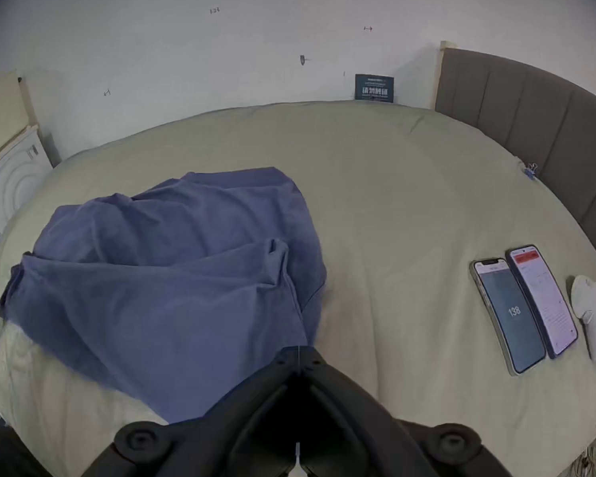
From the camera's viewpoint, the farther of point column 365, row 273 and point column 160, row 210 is point column 160, row 210.
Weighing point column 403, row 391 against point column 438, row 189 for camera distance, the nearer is point column 403, row 391.
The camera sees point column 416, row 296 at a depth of 203 millimetres.
